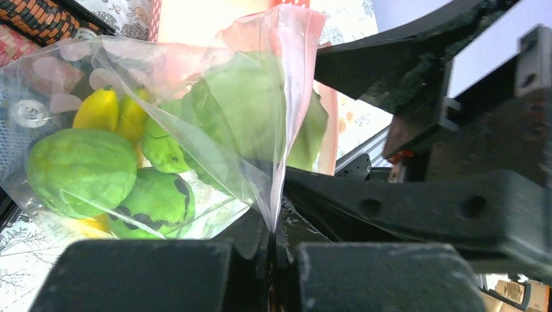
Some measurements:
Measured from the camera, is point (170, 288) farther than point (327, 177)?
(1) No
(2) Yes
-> (1)
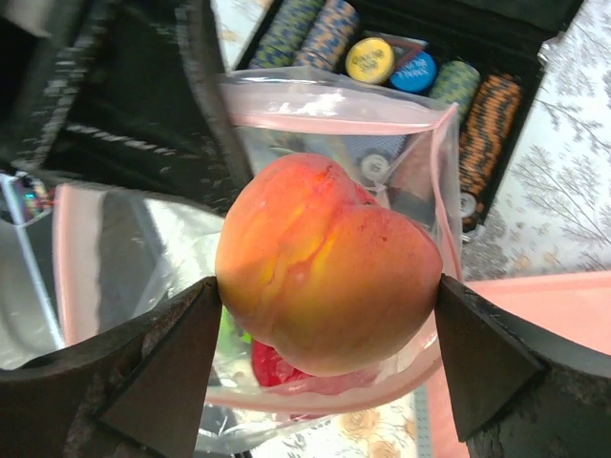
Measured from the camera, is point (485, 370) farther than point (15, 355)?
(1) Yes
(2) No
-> (2)
